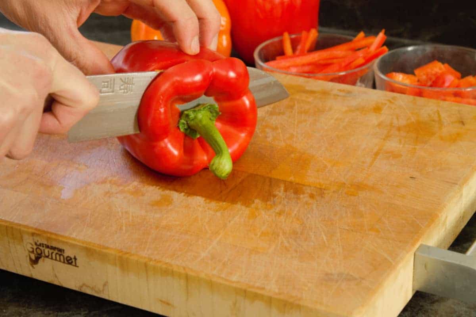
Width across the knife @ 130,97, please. roughly 4.2 cm
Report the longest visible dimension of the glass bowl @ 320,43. roughly 11.1 cm
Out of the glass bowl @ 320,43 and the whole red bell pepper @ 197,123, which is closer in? the whole red bell pepper
